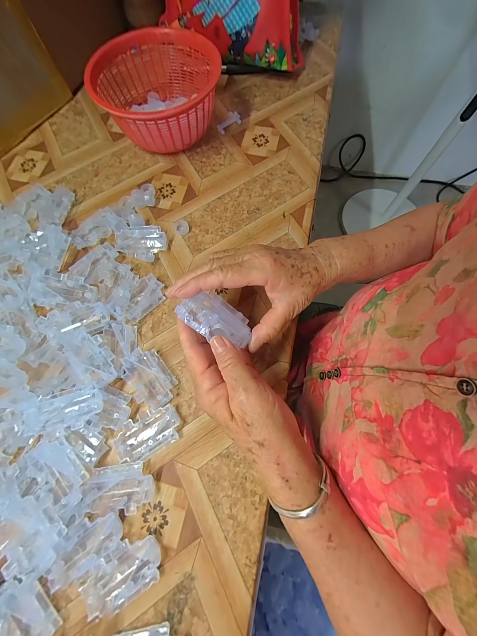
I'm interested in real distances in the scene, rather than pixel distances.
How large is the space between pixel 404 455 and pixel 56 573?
0.323 meters

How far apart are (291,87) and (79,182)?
42.8cm

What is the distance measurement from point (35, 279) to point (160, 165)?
10.16 inches

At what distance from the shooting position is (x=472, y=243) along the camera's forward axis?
0.193m

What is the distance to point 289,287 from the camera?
23.3 cm

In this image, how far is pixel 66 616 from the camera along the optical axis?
0.223m

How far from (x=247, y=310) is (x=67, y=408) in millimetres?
225

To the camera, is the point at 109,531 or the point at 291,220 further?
the point at 291,220

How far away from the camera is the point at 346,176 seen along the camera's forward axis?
57.12 inches

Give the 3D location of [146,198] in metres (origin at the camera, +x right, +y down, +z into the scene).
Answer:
(-0.135, -0.175, 0.358)

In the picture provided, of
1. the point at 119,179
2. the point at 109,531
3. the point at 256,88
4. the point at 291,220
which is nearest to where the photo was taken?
the point at 109,531

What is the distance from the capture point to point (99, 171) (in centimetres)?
39.8

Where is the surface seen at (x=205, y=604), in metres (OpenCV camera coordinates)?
(-0.031, 0.264, 0.225)

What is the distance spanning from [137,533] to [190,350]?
19.4 centimetres

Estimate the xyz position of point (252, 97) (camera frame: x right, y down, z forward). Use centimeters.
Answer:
(2.7, -42.1, 46.6)

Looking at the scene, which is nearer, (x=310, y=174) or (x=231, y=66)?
(x=310, y=174)

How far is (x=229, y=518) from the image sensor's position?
244mm

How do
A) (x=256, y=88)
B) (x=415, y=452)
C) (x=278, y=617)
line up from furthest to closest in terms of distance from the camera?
(x=278, y=617) > (x=256, y=88) > (x=415, y=452)

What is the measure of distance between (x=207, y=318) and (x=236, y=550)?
226mm

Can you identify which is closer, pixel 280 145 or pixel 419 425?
pixel 419 425

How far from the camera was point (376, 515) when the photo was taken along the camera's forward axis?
0.191 metres

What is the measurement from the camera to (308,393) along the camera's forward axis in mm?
312

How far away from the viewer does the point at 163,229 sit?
356 mm
